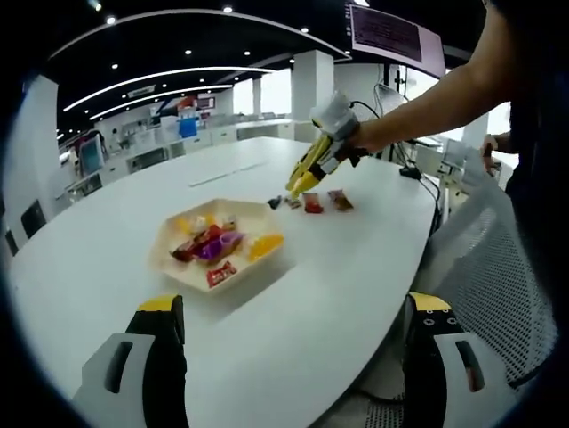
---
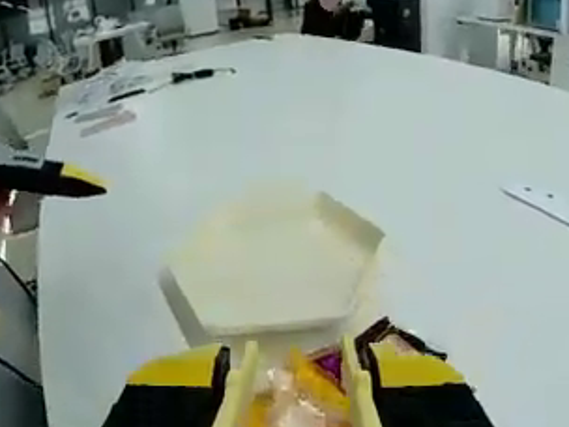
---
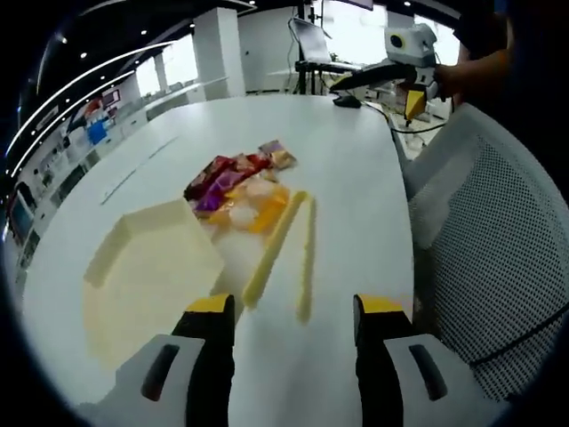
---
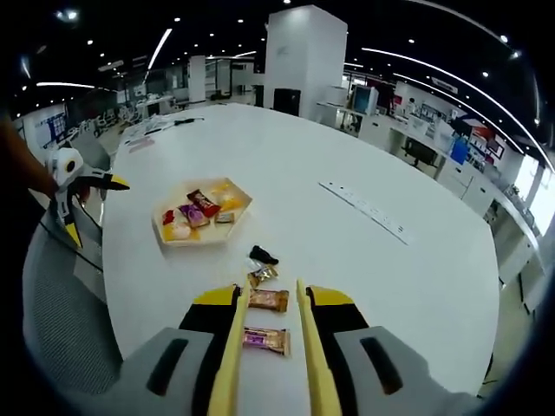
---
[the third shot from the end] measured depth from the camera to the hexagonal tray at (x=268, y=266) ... 0.40 meters.
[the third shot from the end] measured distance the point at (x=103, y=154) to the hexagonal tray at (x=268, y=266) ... 0.51 meters.
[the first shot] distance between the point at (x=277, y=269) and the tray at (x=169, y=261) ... 0.17 meters.
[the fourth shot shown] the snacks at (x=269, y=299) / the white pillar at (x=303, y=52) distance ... 3.16 meters.
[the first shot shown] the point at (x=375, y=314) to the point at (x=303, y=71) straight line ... 5.14 meters.
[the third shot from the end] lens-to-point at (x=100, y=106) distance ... 1.05 meters.
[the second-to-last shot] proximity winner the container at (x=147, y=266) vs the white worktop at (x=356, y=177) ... The container.
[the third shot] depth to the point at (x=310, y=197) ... 0.23 meters.
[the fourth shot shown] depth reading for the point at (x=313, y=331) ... 0.06 meters.
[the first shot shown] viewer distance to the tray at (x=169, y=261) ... 0.23 meters.
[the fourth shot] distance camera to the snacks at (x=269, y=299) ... 0.24 meters.
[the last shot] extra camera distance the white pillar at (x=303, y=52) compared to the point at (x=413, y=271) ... 1.76 meters.
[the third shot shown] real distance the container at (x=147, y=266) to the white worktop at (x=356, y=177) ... 0.30 meters.
